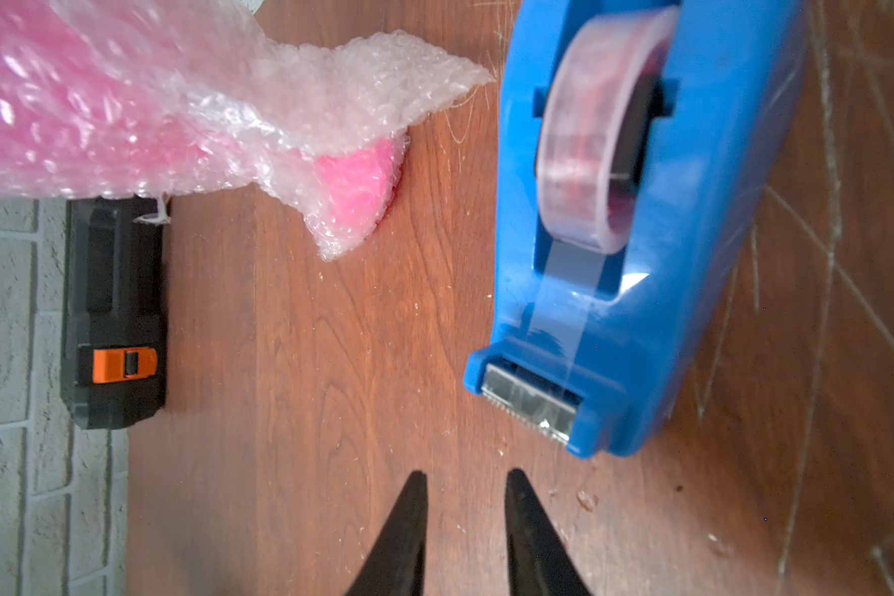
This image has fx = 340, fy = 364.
How far into the scene is the blue tape dispenser, counting from the camera?
Roughly 60 millimeters from the viewpoint.

Tell me how much farther the gripper must advance to line up with the bubble wrap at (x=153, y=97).
The bubble wrap is 60 millimeters ahead.

am i left of the bubble wrap
Answer yes or no.
no

What move in the plane at right angles to the fingers makes the tool tip face the blue tape dispenser head-on?
Correction is 32 millimeters to the right and 91 millimeters up.

